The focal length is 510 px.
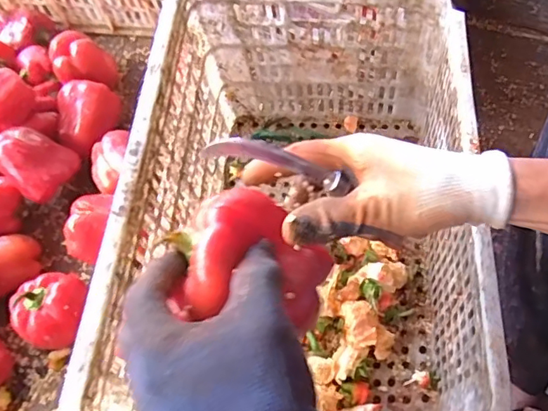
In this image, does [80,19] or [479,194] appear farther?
[80,19]

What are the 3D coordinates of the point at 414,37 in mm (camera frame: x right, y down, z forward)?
(190, -226, 648)

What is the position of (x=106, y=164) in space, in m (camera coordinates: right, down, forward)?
(-0.233, -0.062, 0.806)

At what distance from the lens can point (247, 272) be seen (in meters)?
0.314

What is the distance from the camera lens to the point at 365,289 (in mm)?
660

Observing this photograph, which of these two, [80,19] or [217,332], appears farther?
[80,19]

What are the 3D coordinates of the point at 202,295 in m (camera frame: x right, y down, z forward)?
(-0.041, 0.055, 0.335)

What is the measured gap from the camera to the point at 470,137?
0.735m

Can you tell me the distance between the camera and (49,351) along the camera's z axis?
752 mm

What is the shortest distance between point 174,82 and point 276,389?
16.52 inches

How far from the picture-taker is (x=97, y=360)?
459 mm

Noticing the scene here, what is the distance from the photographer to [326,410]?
623 mm

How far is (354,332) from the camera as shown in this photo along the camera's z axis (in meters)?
0.651

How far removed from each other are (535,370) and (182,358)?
0.418 meters

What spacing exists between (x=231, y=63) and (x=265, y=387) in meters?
0.560

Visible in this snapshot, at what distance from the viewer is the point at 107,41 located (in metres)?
0.951

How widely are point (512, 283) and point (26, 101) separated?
2.328ft

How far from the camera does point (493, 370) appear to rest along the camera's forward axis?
0.395 metres

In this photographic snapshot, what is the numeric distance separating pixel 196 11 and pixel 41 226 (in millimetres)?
382

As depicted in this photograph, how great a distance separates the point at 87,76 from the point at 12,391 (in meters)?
0.457
